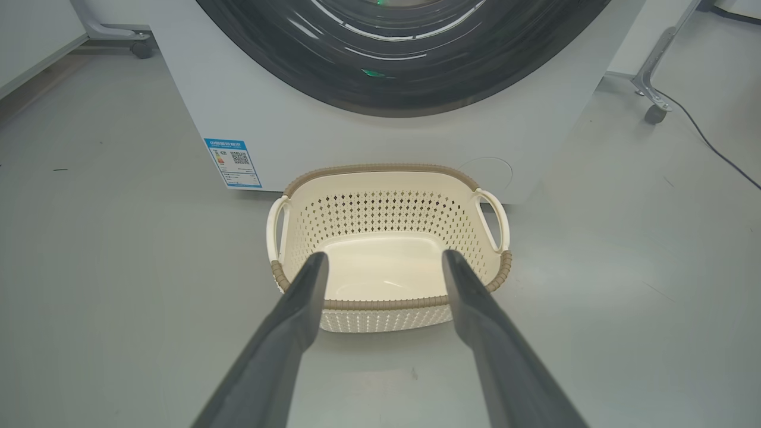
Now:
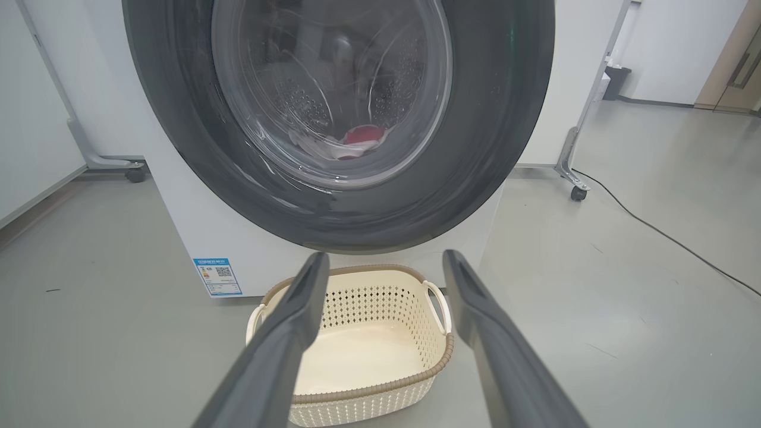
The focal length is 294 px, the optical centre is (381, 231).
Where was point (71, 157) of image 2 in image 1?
[69, 22]
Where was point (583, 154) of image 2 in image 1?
[664, 70]
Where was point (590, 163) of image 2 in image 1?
[672, 81]
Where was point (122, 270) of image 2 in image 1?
[131, 152]
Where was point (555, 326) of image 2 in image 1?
[609, 258]
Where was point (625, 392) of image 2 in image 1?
[676, 336]
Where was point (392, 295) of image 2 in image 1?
[433, 203]
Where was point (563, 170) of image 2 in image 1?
[642, 84]
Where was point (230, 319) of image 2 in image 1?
[247, 215]
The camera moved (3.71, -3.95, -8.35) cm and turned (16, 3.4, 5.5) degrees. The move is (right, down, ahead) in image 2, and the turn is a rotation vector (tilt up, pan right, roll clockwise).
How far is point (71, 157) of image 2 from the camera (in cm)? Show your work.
In image 1: (69, 22)
Lens distortion: too large to triangulate
Depth: about 93.5 cm
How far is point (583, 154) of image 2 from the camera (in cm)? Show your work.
In image 1: (664, 70)
Lens distortion: too large to triangulate
Depth: about 155.3 cm
